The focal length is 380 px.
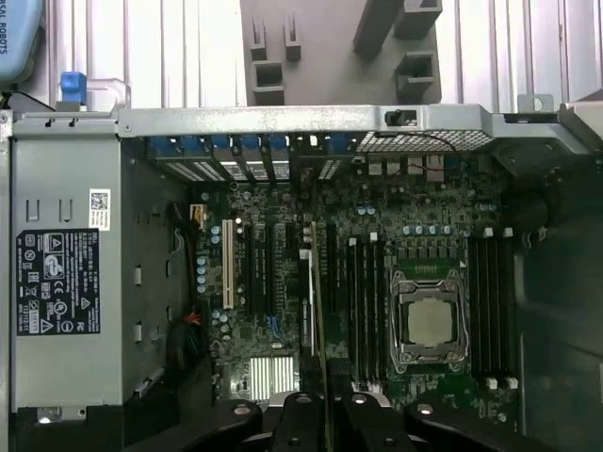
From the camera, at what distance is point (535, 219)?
1.134 ft

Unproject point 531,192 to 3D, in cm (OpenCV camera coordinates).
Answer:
(21.5, -3.6, 34.3)

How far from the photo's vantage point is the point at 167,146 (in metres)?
0.261

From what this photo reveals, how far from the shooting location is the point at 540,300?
345 millimetres

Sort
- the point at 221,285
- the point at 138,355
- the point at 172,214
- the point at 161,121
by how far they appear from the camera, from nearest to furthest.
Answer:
the point at 161,121 → the point at 138,355 → the point at 172,214 → the point at 221,285

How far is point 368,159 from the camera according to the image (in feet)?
1.196

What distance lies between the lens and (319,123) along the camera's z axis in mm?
227

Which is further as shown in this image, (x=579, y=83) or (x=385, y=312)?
(x=579, y=83)

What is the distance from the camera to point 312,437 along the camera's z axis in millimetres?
92

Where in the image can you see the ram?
(318, 311)

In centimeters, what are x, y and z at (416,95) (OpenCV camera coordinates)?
(12.1, -14.1, 38.4)

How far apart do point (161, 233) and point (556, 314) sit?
344mm

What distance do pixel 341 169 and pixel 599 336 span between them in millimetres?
234

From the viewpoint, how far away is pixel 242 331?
0.370m

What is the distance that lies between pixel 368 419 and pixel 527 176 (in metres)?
0.312

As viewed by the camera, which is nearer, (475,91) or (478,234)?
(478,234)

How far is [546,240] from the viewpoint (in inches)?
13.14

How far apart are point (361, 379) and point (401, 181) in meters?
0.203
